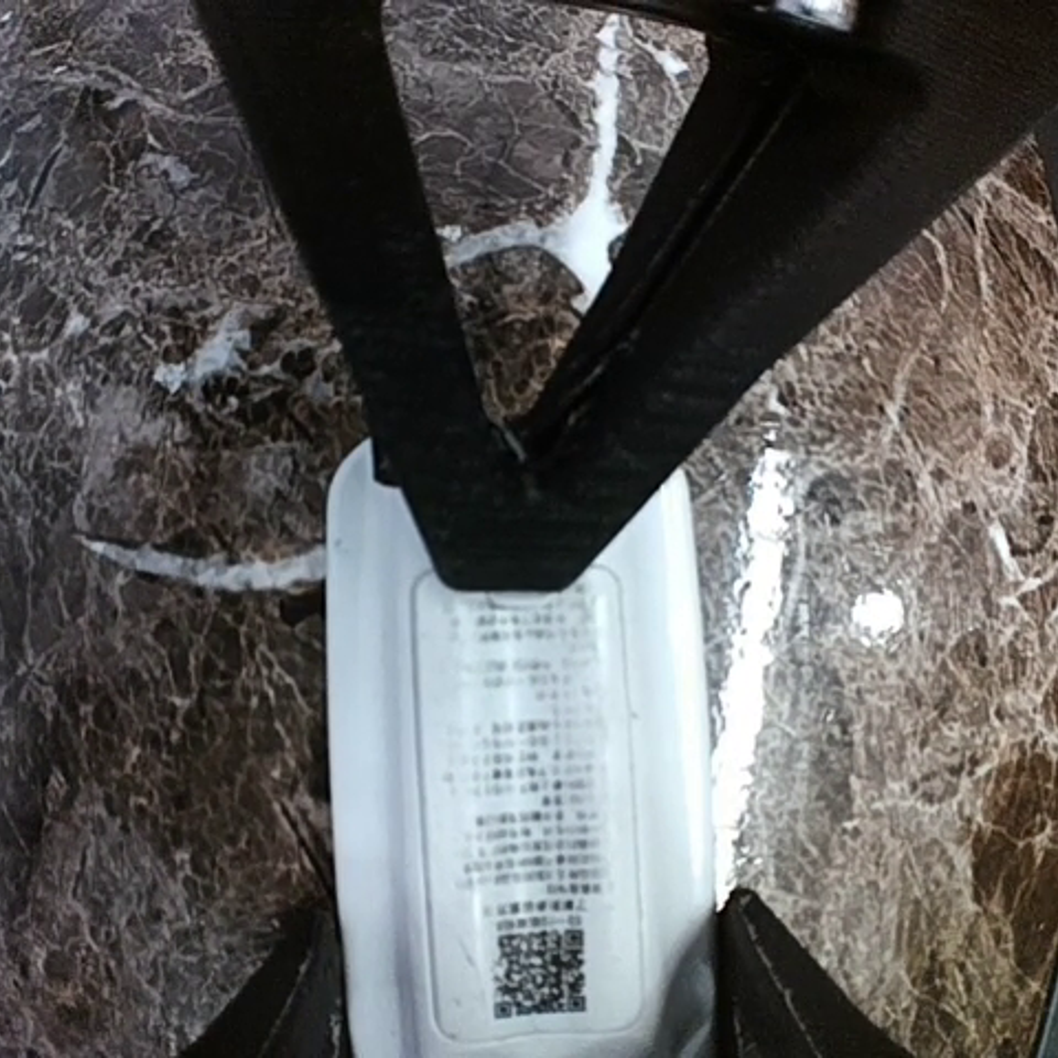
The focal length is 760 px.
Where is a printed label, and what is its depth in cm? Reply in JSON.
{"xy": [521, 772], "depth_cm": 8.2}
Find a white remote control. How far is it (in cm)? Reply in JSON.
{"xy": [516, 882], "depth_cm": 7.9}
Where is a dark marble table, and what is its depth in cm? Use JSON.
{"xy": [54, 662], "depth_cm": 10.3}
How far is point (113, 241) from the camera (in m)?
0.123
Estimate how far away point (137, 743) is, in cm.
10.1
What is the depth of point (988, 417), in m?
0.125
